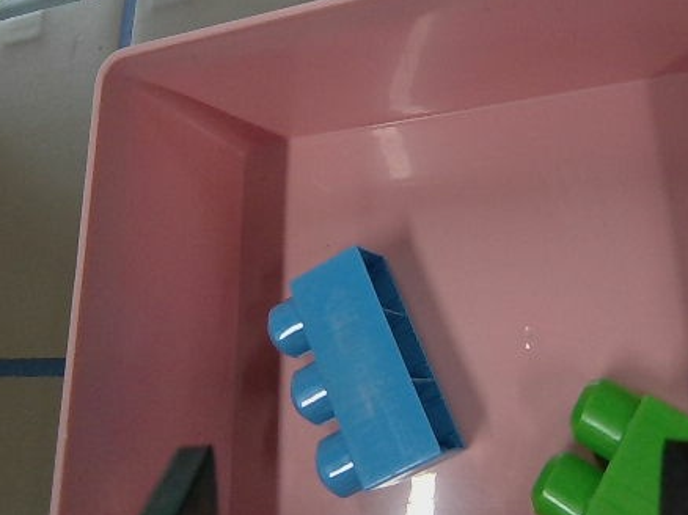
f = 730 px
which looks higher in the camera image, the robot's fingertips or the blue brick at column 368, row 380 The blue brick at column 368, row 380.
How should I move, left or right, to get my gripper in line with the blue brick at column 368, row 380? Left.
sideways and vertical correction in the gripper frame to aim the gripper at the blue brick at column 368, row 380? 17 millimeters to the left, 34 millimeters down.
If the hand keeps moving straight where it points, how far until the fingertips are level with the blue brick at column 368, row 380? 139 millimeters.
